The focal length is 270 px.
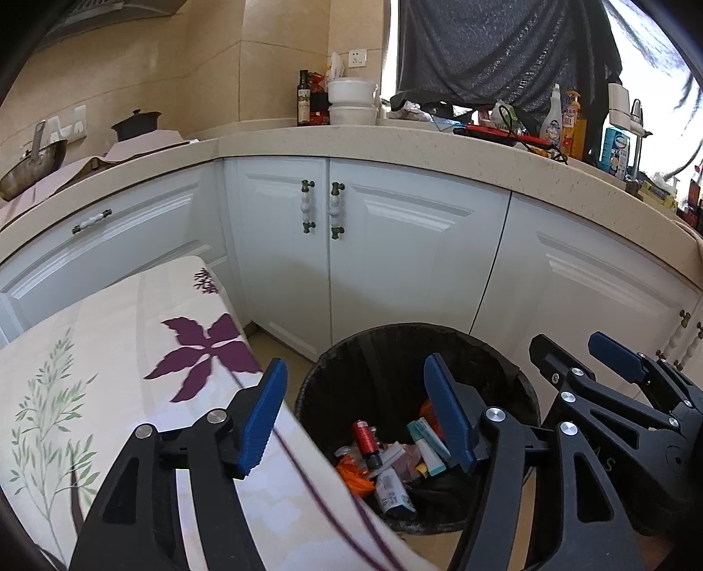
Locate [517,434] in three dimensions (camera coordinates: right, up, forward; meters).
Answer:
(0.049, -0.042, 0.063)

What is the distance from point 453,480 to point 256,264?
0.747m

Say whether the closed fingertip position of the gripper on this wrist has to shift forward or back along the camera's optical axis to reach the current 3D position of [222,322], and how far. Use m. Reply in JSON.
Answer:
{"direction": "forward", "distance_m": 0.118}

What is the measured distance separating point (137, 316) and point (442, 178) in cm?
46.6

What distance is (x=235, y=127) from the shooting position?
0.694 m

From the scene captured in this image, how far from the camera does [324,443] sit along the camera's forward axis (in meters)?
0.289

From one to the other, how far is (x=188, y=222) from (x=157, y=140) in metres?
0.294

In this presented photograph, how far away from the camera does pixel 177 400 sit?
0.552ft

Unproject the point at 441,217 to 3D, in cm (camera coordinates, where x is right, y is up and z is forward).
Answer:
(14.2, 12.7, 41.6)

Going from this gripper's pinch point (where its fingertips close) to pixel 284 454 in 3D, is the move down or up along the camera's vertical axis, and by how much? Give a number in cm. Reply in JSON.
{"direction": "down", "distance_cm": 6.8}

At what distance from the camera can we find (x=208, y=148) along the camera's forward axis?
0.580 meters

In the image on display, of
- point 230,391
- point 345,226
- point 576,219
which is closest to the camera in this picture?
point 230,391

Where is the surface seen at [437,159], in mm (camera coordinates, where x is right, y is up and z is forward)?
(120, 197, 346)

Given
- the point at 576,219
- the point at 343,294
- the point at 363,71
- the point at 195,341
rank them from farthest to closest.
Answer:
the point at 363,71 → the point at 343,294 → the point at 576,219 → the point at 195,341

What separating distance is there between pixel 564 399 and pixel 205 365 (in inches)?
9.63

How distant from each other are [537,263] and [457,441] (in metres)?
0.389

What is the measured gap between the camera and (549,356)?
11.5 cm

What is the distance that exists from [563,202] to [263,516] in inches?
17.60

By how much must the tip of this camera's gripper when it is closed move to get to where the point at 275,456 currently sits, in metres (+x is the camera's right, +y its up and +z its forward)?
(-0.051, -0.069, 0.015)

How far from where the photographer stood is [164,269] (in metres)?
0.333

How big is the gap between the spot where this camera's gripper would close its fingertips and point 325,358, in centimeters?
18.4

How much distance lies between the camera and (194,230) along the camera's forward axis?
0.666 m

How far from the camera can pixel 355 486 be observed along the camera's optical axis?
0.831 ft

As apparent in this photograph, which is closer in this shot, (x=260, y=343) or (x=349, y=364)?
(x=349, y=364)

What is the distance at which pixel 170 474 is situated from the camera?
0.057m

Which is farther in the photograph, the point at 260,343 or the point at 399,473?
the point at 260,343
